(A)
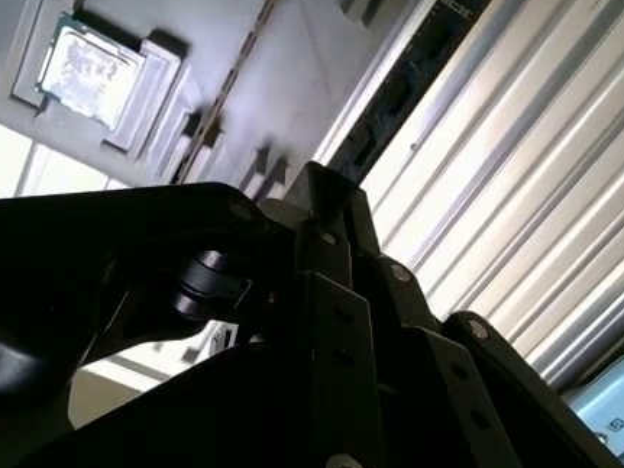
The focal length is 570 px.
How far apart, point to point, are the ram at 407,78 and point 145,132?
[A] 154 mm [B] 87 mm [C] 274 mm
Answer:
A
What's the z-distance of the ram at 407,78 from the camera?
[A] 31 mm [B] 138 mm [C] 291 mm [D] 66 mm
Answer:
B
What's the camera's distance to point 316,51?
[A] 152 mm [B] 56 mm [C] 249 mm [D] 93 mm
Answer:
C
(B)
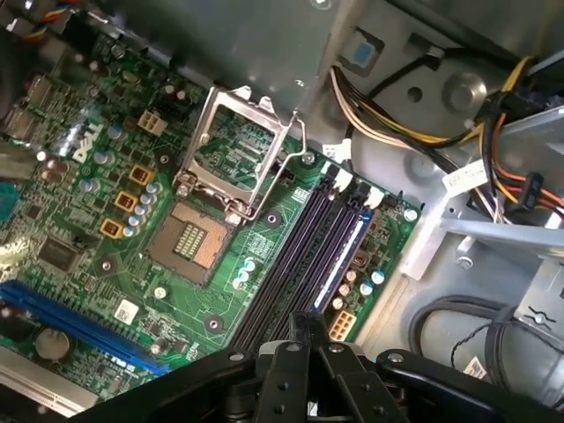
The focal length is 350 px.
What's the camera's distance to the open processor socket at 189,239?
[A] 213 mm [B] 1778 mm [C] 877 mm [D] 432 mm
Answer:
A
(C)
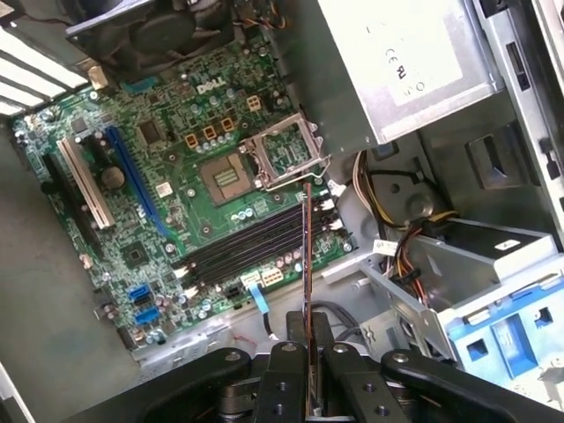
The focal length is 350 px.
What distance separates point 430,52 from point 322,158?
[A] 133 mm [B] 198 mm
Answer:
A
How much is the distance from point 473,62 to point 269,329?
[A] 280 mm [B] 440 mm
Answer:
A
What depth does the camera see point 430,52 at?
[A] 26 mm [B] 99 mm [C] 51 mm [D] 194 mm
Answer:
D
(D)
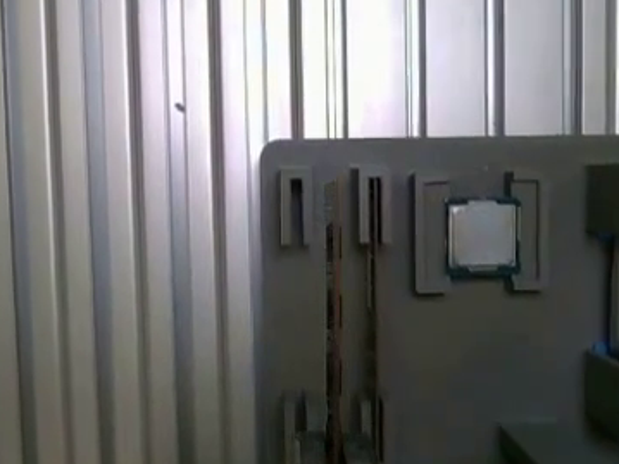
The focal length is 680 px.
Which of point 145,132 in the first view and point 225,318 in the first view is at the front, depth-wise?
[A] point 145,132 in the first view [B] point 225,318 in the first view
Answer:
B
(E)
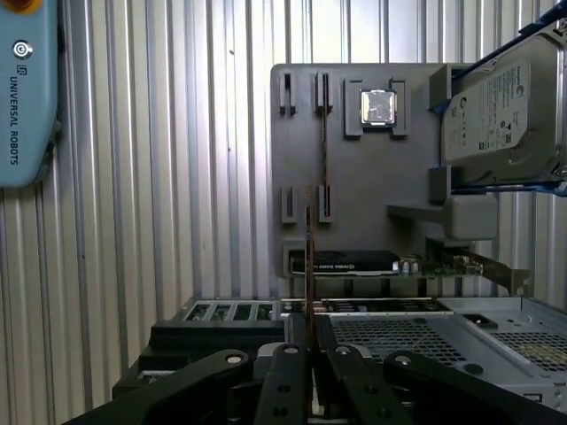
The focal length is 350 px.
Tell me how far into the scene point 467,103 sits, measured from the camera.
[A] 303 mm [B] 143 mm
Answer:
A
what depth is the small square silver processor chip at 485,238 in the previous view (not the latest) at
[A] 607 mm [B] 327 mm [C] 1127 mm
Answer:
B
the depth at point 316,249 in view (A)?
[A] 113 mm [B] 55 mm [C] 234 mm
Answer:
A
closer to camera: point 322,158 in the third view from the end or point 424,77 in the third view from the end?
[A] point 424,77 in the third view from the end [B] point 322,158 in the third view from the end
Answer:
A
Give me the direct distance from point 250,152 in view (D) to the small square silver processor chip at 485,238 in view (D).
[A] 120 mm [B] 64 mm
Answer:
A
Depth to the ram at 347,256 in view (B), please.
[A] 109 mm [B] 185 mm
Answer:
B
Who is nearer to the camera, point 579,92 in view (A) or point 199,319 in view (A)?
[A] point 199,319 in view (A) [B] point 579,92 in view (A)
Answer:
A
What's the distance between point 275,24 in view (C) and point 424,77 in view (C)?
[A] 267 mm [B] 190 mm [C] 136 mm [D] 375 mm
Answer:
C
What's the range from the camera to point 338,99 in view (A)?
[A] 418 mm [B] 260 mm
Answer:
B
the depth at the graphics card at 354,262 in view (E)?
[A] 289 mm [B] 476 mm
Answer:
A
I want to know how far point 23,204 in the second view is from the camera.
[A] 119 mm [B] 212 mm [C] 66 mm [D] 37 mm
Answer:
B
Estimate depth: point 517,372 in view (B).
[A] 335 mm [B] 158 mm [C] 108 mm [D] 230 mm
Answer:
D
